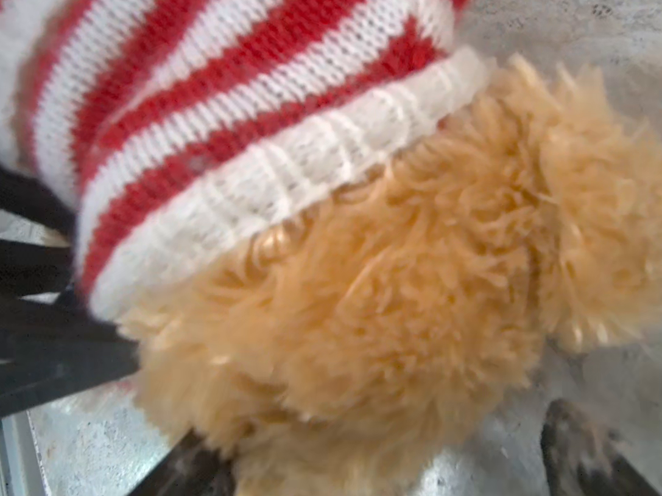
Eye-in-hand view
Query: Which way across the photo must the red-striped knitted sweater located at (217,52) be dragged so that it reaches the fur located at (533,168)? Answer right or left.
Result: right
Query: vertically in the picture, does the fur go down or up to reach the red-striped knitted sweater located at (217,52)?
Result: up
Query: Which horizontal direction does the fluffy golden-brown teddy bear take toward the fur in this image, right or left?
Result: right
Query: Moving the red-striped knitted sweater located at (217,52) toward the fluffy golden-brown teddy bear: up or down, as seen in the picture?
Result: down
